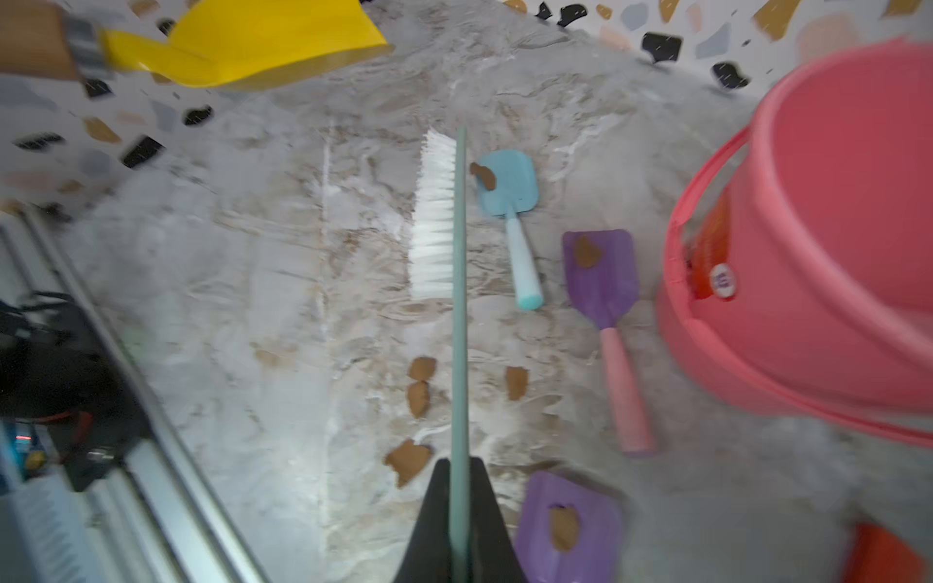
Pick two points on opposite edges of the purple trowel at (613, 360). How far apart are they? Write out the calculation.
True span ≈ 19.6 cm
Opposite edges: (594, 231), (627, 453)
Apparent span = √((627 − 594)² + (453 − 231)²) = 224 px
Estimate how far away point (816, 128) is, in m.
0.225
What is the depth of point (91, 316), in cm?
37.2
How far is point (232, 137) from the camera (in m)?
0.478
